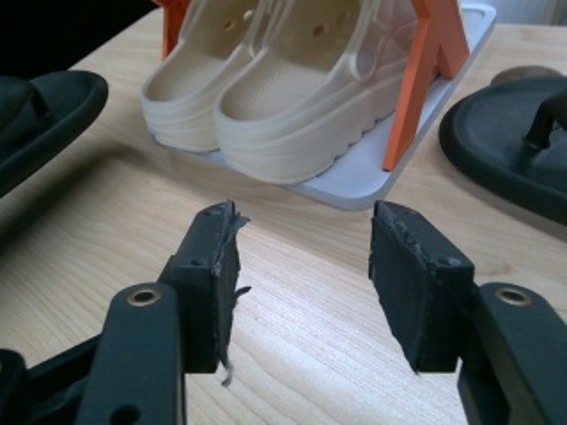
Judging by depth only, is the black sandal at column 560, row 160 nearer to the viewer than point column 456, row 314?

No

